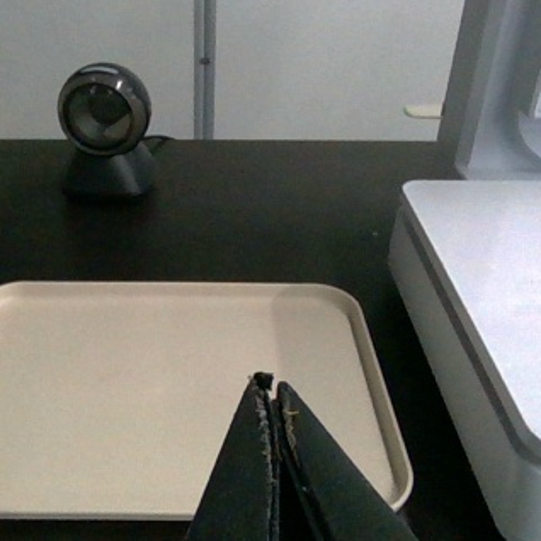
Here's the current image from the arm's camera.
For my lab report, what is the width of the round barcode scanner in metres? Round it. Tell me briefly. Around 0.08 m, I'd say.
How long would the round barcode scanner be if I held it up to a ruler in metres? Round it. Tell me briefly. I'd say 0.13 m.
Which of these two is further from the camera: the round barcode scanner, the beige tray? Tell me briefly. Probably the round barcode scanner.
